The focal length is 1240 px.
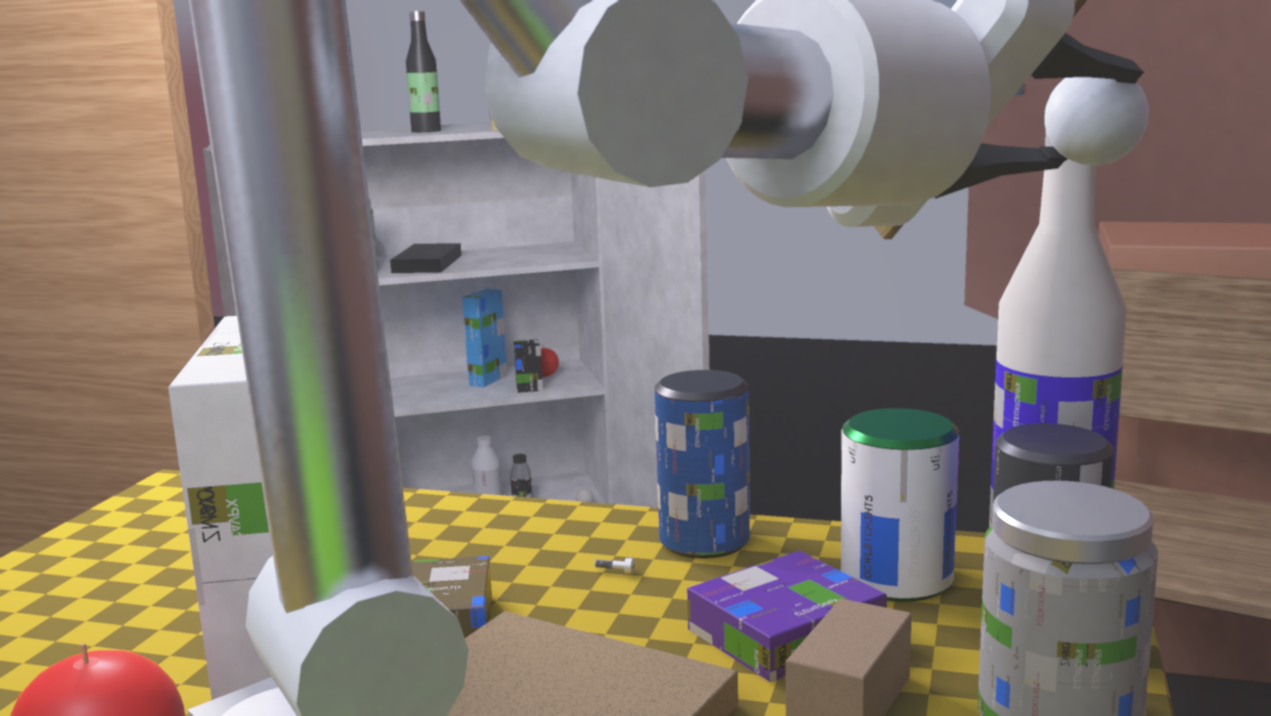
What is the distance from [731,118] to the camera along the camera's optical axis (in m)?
0.34

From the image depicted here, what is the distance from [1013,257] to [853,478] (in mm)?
4658

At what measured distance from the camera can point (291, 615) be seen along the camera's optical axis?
1.198 ft

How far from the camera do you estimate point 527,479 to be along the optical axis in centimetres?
269.6

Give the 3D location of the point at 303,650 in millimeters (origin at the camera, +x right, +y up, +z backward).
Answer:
(-93, -82, -350)

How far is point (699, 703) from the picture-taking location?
0.65 m

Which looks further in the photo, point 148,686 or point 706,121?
point 148,686

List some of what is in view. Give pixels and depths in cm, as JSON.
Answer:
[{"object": "bolt", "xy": [617, 565], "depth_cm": 85.5}]

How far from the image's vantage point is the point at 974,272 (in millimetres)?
5525

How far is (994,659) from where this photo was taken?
0.64 m

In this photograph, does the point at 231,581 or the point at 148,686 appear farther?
the point at 231,581

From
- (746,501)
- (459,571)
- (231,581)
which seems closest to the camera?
(231,581)

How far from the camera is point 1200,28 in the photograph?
3.98 m

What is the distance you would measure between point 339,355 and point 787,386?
421.5 cm

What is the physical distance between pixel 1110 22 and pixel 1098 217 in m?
0.70

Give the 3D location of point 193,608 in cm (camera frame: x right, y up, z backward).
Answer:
(-29.5, -16.7, -82.9)

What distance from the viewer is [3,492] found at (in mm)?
2091

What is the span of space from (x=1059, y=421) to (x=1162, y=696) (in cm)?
17.0
